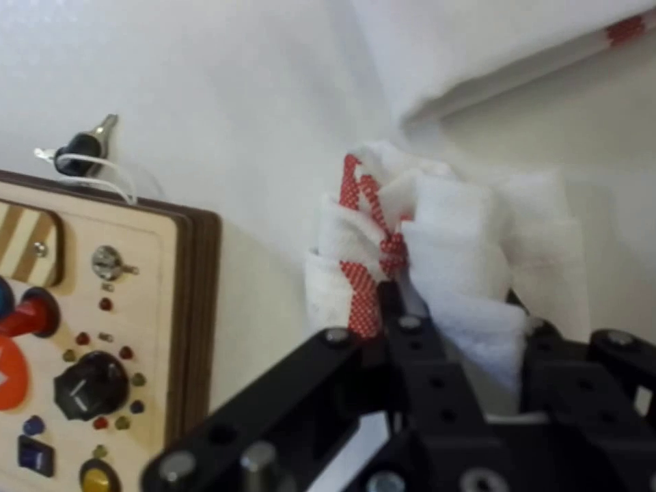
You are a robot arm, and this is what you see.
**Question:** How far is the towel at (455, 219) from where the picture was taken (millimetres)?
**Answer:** 140 mm

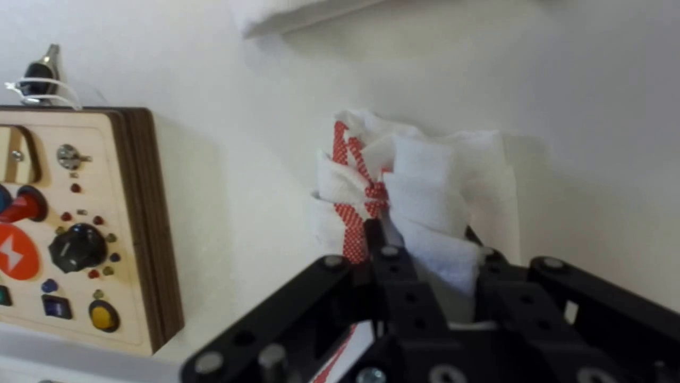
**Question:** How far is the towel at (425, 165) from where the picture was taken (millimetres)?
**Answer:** 142 mm

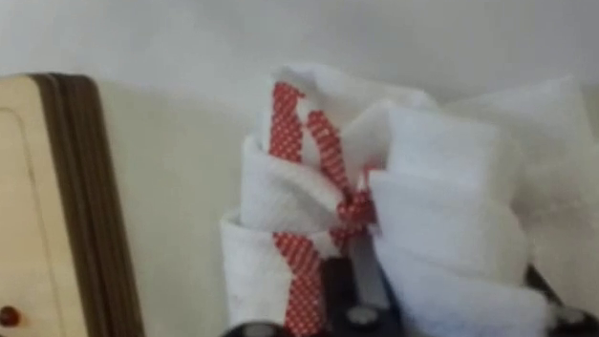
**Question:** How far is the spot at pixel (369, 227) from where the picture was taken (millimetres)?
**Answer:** 151 mm

